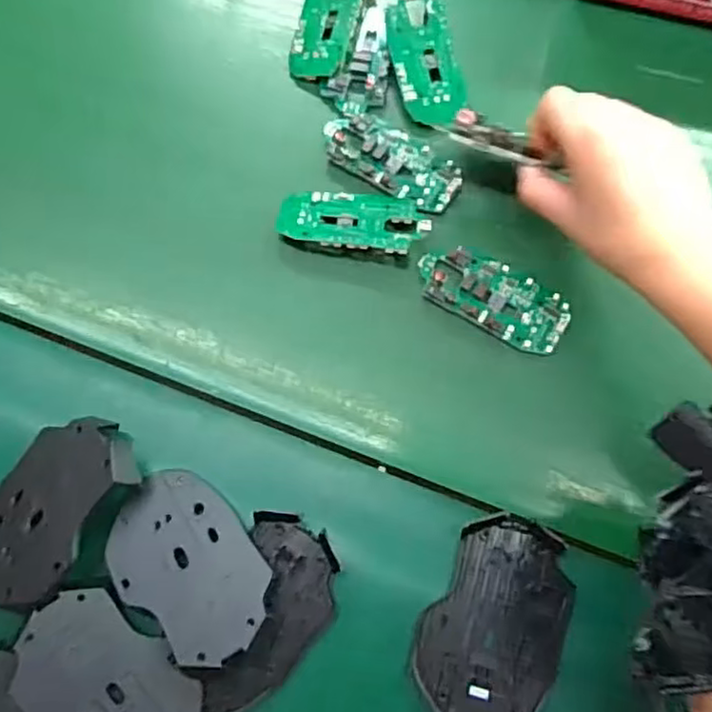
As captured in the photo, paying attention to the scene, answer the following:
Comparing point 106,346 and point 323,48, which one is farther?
point 323,48

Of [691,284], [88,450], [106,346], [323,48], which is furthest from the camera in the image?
[323,48]

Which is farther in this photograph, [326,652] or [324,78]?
[324,78]

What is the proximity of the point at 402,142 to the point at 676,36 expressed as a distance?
224 millimetres

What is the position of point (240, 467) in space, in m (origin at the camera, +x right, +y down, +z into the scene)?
(-0.069, 0.067, 0.394)

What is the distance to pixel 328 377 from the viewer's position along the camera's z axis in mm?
419

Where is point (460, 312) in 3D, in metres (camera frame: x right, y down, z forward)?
(0.065, -0.027, 0.422)

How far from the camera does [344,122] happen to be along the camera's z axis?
46.5 cm

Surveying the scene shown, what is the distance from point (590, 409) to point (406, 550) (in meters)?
0.140

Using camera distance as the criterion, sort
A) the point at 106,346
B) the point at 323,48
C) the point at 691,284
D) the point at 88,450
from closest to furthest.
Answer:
the point at 691,284, the point at 88,450, the point at 106,346, the point at 323,48

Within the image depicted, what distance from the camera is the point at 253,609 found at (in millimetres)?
351

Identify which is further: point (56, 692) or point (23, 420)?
point (23, 420)

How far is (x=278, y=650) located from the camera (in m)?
0.364

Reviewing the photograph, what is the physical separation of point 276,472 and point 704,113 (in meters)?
0.421

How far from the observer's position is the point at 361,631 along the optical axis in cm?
36.9

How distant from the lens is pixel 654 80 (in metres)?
0.518

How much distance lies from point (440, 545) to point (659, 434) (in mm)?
134

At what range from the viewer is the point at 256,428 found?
41.0cm

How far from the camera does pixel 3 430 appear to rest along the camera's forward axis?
1.322ft

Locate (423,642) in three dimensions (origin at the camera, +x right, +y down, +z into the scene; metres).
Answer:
(0.037, 0.158, 0.365)

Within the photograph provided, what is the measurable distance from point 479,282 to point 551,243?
5.7 cm

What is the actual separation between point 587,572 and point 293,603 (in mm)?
165

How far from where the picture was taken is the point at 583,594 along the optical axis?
370mm
